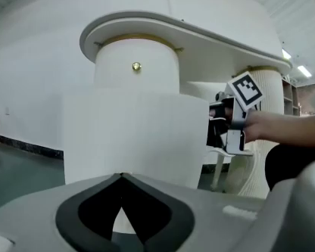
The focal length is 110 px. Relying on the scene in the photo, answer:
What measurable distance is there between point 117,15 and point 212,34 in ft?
1.089

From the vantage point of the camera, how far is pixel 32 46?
0.567 metres

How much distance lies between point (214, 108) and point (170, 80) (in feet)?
0.700

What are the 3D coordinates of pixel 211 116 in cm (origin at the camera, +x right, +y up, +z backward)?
(11.1, 1.9, -23.6)

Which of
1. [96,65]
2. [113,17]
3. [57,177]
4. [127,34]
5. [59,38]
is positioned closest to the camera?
[113,17]

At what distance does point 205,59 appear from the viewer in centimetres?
50.4

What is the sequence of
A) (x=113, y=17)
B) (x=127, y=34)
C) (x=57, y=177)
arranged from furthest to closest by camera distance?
(x=57, y=177) > (x=127, y=34) > (x=113, y=17)

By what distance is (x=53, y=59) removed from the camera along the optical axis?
658 millimetres

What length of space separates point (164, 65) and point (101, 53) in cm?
24.2

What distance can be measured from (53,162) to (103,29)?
3.342 feet

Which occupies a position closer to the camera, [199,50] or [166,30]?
[166,30]

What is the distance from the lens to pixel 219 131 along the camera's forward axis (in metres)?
0.259

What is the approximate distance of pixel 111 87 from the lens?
1.061 ft

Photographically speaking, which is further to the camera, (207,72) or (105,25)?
(207,72)

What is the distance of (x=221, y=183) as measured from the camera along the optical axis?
813 mm

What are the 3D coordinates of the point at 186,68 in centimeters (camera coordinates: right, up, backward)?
(17.6, 31.8, -61.8)

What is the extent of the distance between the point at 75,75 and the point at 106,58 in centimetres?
66.2

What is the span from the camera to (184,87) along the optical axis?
90.1cm

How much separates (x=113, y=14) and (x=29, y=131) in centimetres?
123.7

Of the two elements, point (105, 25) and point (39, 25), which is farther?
point (39, 25)

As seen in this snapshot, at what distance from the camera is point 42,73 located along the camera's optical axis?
0.643 metres

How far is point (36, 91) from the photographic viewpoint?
0.644 meters

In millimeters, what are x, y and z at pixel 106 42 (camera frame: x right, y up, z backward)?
(-172, 313, -332)
